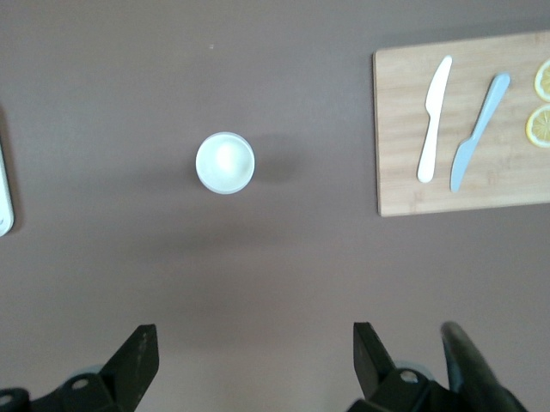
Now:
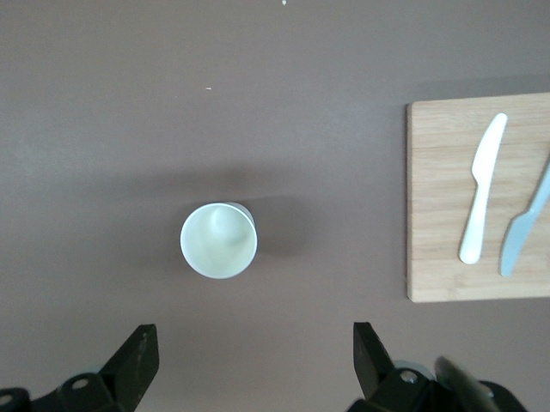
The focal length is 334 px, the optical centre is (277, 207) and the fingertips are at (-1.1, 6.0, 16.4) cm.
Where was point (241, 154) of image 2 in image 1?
[241, 100]
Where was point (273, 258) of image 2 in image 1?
[268, 184]
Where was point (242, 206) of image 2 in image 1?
[242, 141]
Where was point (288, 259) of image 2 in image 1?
[280, 185]
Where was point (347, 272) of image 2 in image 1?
[329, 194]
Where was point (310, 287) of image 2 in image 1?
[299, 208]
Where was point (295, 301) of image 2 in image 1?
[287, 219]
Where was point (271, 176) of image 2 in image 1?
[266, 118]
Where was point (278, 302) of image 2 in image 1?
[273, 220]
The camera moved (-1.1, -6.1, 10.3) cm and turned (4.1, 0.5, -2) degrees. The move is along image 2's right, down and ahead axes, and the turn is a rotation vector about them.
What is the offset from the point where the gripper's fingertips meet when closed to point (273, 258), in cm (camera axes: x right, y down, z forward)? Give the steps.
Match in image 1: (268, 184)
Lens distortion: small
With the camera's turn undone = (268, 184) rotated by (-4.1, -0.5, 2) degrees = (265, 208)
Parallax in y = 208 − 258 = -50 px
Pixels from centre = 208 − 207 = 1 px
Depth = (focal length × move down − pixels from centre × move ahead) ÷ parallax = (334 × (-6.1) − 1 × 10.3) ÷ (-50) = (-2037.4 − 10.3) ÷ (-50) = -2047.7 ÷ (-50) = 41.0 cm
Right of the camera = (x − centre x) × depth ÷ focal length = (273 − 277) × 41.0 ÷ 334 = -0.5 cm
Down from the camera = (y − centre y) × depth ÷ focal length = (258 − 207) × 41.0 ÷ 334 = 6.3 cm
Offset = (right, down, depth) − fingertips = (-0.5, 6.3, 41.0) − (-1.1, 6.0, 16.4) = (0.6, 0.3, 24.6) cm
Between the fingers? no
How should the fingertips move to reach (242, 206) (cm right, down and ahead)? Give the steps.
Match in image 1: (242, 141)
Lens distortion: small
With the camera's turn undone = (242, 141) rotated by (-4.1, -0.5, 2) degrees = (241, 164)
Parallax in y = 164 − 206 = -42 px
Pixels from centre = 164 − 207 = -43 px
Depth = (focal length × move down − pixels from centre × move ahead) ÷ parallax = (334 × (-6.1) − (-43) × 10.3) ÷ (-42) = (-2037.4 − (-442.9)) ÷ (-42) = -1594.5 ÷ (-42) = 38.0 cm
Right of the camera = (x − centre x) × depth ÷ focal length = (242 − 277) × 38.0 ÷ 334 = -4.0 cm
Down from the camera = (y − centre y) × depth ÷ focal length = (206 − 207) × 38.0 ÷ 334 = -0.1 cm
Offset = (right, down, depth) − fingertips = (-4.0, -0.1, 38.0) − (-1.1, 6.0, 16.4) = (-2.9, -6.1, 21.6) cm
Between the fingers? no
